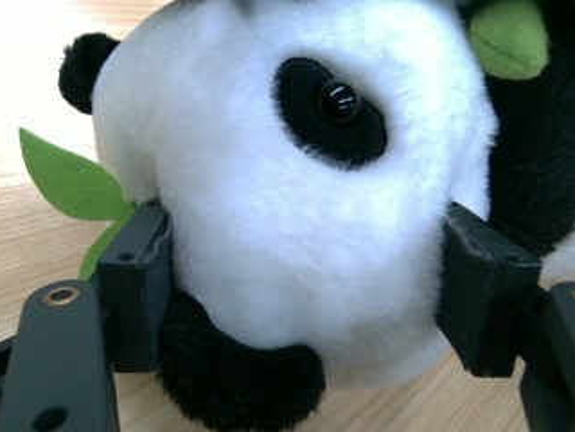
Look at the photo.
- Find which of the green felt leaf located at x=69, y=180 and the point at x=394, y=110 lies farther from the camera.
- The green felt leaf located at x=69, y=180 is farther.
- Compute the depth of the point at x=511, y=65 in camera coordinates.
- About 3.5 inches from the camera.
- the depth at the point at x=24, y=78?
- It's roughly 7.5 inches from the lens.
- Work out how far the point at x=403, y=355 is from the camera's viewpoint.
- Roughly 3.2 inches.
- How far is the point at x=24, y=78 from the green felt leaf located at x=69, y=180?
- Around 5.2 inches, point to point.
